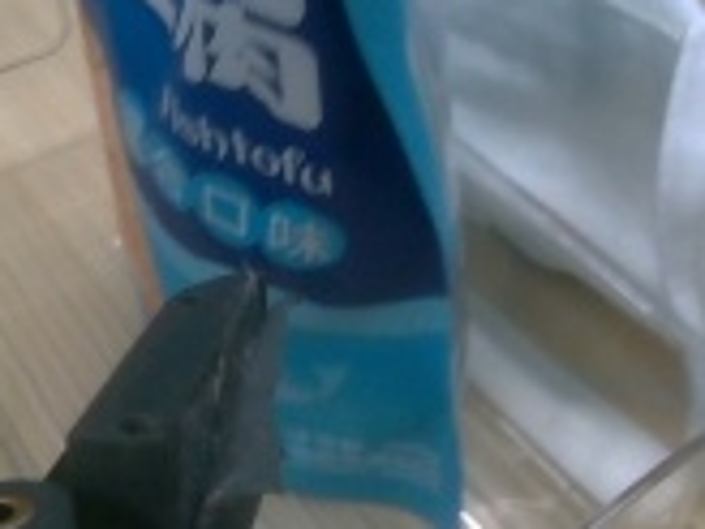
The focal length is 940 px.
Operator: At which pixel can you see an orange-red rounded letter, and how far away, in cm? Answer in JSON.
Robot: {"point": null, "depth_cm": null}
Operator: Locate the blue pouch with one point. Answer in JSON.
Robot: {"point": [260, 83]}
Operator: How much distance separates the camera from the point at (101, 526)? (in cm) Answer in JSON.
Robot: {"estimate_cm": 7.1}
